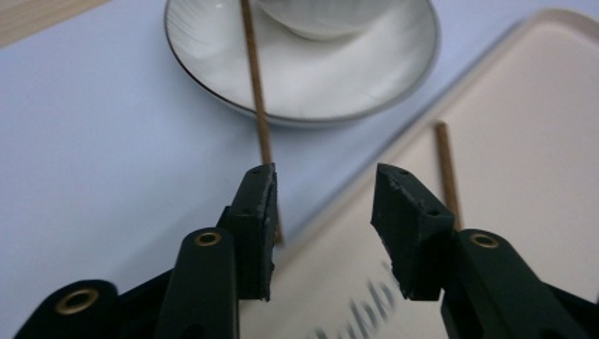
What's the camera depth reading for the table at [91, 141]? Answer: The depth is 18.4 cm.
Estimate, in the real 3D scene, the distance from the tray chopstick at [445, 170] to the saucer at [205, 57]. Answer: 17.3 cm
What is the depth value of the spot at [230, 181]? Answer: Looks like 17.9 cm.
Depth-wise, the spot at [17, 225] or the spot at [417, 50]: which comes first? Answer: The spot at [17, 225] is closer to the camera.
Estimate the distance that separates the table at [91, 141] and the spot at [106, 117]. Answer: About 1.8 cm apart.
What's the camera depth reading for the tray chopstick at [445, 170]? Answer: Looks like 18.7 cm.
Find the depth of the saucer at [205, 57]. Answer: Estimated at 20.8 cm.
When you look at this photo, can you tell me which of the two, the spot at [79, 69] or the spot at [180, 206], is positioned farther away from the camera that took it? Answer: The spot at [79, 69].
